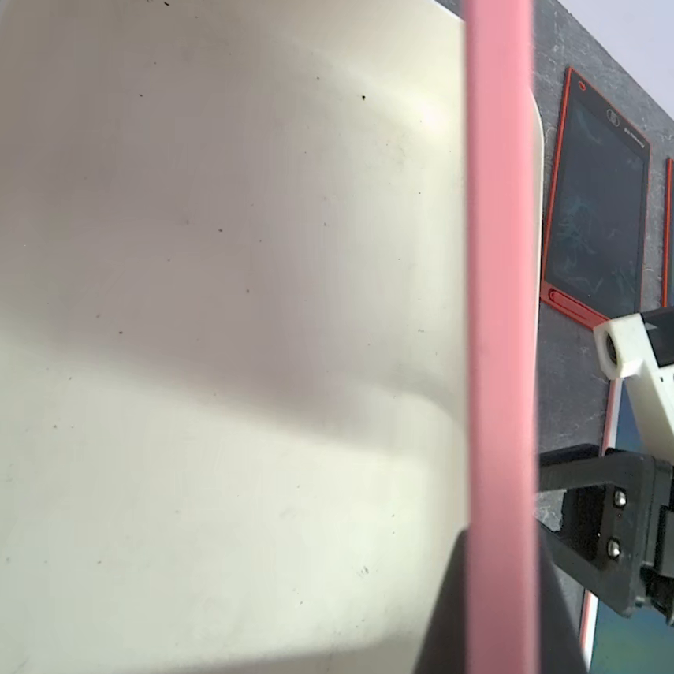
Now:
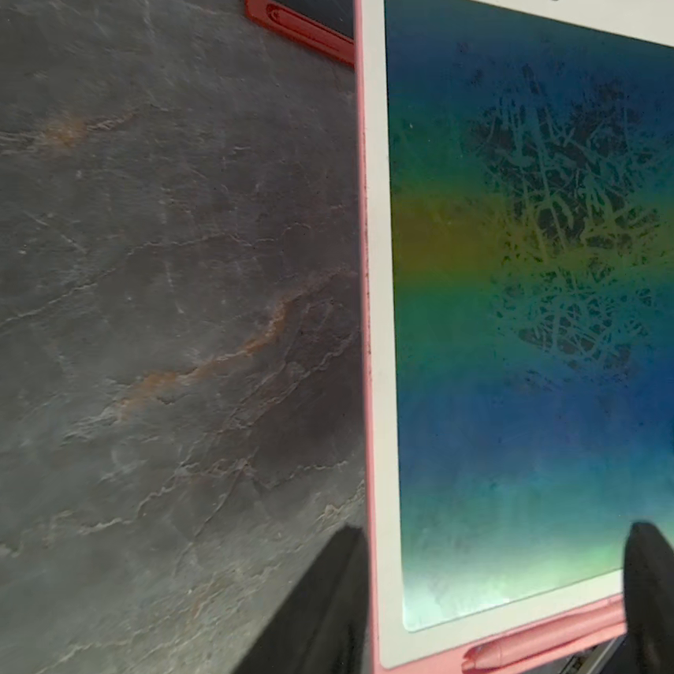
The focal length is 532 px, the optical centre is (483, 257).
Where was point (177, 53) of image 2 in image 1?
hidden
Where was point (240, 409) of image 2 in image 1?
hidden
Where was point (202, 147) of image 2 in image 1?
hidden
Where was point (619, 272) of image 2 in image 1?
out of view
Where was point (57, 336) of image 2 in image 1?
hidden
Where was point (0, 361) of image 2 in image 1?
hidden
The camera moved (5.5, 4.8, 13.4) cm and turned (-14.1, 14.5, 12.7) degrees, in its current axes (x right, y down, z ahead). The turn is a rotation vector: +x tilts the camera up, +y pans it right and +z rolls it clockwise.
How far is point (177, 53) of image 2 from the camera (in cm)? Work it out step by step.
Match in image 1: hidden, so can't triangulate
Depth ≈ 25.0 cm
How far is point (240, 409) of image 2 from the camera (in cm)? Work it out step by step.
Match in image 1: hidden, so can't triangulate
Depth ≈ 24.5 cm
